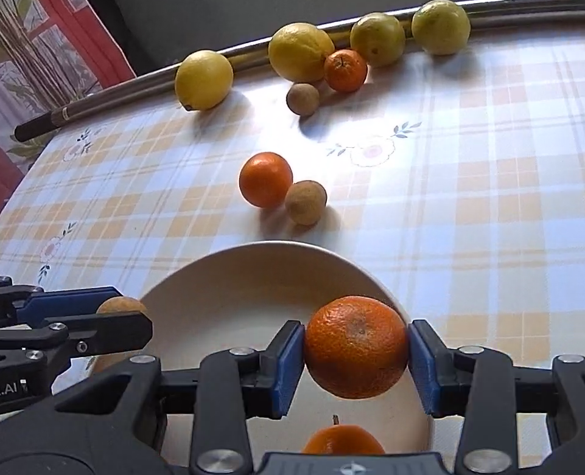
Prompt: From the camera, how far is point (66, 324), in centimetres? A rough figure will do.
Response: Seen from the camera, point (66, 324) lies at a depth of 18cm.

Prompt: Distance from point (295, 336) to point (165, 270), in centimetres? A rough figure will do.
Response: Going straight from point (165, 270) to point (295, 336) covers 21cm.

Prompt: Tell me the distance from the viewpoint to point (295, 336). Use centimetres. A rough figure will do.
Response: From where the picture was taken, point (295, 336) is about 13cm away.

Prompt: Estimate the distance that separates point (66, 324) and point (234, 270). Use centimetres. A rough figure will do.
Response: A straight line from point (66, 324) to point (234, 270) would be 10cm long.

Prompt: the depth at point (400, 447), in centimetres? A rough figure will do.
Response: The range from the camera to point (400, 447) is 16cm.

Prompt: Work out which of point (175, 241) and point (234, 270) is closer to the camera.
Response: Comparing point (175, 241) with point (234, 270), the nearer to the camera is point (234, 270).

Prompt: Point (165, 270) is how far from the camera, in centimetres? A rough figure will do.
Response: The distance from the camera to point (165, 270) comes out to 31cm.

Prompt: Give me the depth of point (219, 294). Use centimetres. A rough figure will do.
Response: By my estimate, point (219, 294) is 26cm from the camera.

